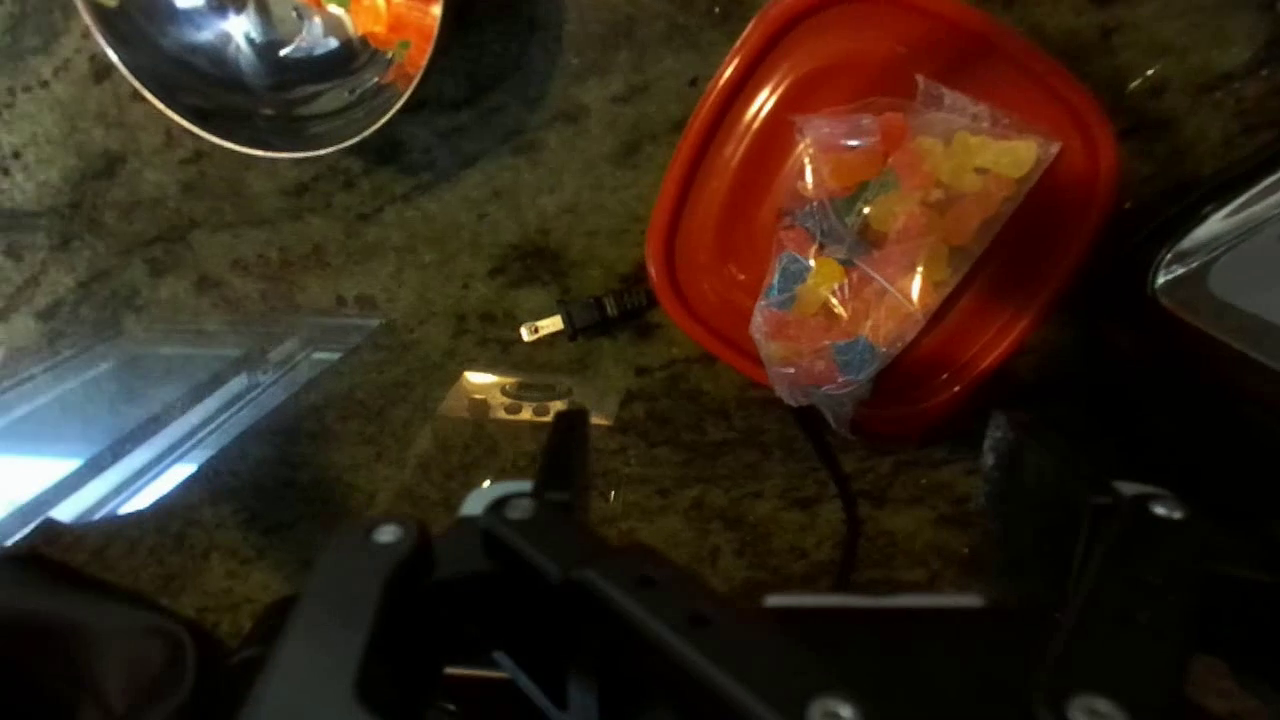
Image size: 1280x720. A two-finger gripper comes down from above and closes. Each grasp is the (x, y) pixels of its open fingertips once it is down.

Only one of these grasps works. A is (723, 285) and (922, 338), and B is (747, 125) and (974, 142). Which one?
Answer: A

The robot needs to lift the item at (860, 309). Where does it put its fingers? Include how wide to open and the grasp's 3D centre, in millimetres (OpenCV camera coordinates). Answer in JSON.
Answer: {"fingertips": [[728, 279], [934, 323]], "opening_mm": 81, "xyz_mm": [71, -24, 282]}

